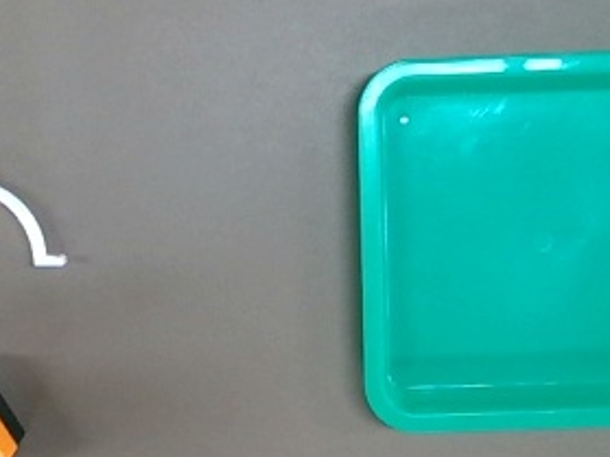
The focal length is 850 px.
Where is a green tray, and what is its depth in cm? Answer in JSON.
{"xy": [602, 239], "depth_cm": 61.4}
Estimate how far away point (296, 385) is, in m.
0.631
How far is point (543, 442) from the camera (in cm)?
62.8
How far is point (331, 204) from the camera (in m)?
0.619
